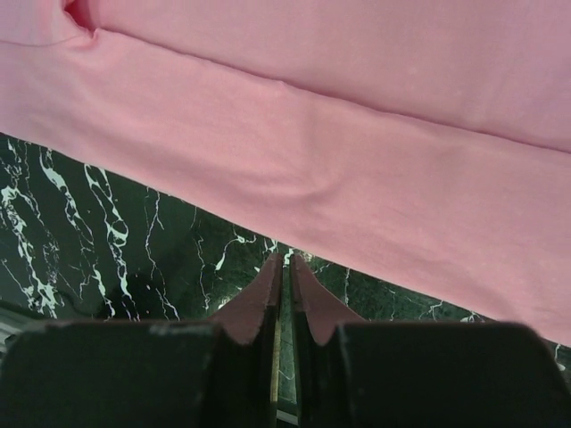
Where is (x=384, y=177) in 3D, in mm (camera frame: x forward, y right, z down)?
(198, 54, -23)

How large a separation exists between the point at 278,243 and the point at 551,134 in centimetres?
16.7

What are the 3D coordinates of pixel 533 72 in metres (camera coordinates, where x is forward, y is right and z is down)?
(0.158, 0.112, -0.066)

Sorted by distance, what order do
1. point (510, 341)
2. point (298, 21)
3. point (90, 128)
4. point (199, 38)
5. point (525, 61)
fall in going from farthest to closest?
point (90, 128)
point (199, 38)
point (298, 21)
point (525, 61)
point (510, 341)

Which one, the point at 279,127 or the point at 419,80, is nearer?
the point at 419,80

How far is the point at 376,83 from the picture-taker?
0.183 meters

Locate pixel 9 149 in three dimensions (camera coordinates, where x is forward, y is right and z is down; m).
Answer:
(0.322, -0.261, -0.064)

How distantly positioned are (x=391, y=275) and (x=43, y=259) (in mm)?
358

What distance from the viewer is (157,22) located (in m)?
0.218

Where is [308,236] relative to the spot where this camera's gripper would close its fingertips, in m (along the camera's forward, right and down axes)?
(0.081, 0.014, -0.007)

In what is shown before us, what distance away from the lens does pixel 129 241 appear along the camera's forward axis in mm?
305

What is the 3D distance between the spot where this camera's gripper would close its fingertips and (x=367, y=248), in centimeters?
8.4

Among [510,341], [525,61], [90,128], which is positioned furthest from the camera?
[90,128]

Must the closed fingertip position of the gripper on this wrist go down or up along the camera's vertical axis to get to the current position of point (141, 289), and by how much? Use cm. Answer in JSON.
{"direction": "down", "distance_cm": 4.7}

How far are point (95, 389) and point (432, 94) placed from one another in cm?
18.7

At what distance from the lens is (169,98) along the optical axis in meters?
0.233

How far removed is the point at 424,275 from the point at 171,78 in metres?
0.203

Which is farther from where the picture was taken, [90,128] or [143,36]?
[90,128]

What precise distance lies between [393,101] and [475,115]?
0.041 meters

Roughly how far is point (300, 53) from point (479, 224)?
0.136 m

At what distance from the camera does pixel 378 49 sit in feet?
0.582

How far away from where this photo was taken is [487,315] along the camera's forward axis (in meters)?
0.202

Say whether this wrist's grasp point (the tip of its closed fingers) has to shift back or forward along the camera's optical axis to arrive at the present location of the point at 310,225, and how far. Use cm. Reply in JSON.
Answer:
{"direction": "forward", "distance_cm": 7.7}

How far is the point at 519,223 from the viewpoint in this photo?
18.1 centimetres

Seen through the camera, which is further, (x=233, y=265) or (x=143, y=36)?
(x=233, y=265)

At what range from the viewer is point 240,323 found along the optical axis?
0.078 m

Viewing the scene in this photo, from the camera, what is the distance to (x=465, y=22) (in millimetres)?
160
